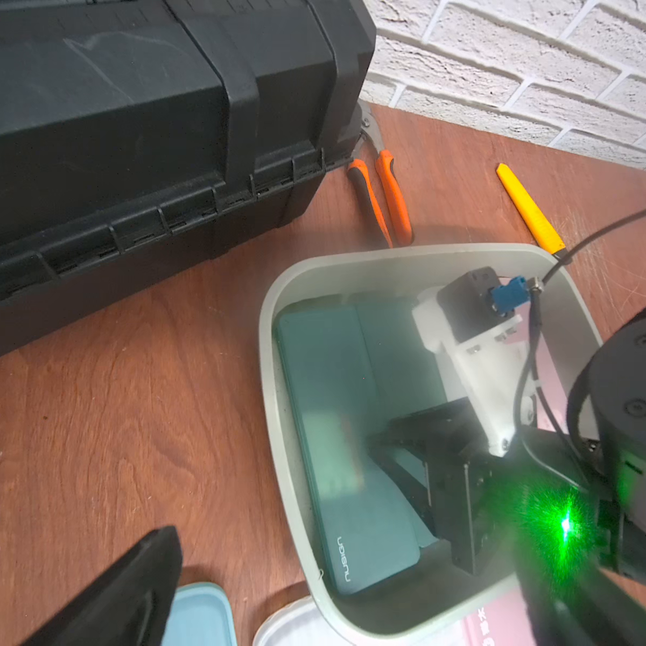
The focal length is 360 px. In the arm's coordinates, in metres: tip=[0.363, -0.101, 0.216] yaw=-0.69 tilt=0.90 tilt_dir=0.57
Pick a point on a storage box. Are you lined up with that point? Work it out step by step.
Storage box: pixel (428, 595)
Where the gripper would land if lowered straight down: (252, 501)
Offset right in the image: about 0.122 m
Offset up in the image: about -0.057 m
Image right, in the arm's axes = (cos(yaw), sin(yaw)) = (cos(-0.69), sin(-0.69)) = (0.771, -0.637)
Image up, in the arm's axes = (-sin(yaw), cos(yaw)) = (0.637, 0.771)
Move = offset right * image right + offset up * image up = 0.122 * (0.771, -0.637) + (-0.057) * (0.637, 0.771) = (0.058, -0.122) m
Goal = tip + move = (0.363, -0.101) + (0.058, -0.122) = (0.421, -0.223) m
Distance to move = sqrt(0.058^2 + (-0.122)^2) = 0.135 m
Lined up (within 0.02 m)? 0.135 >= 0.02, so no
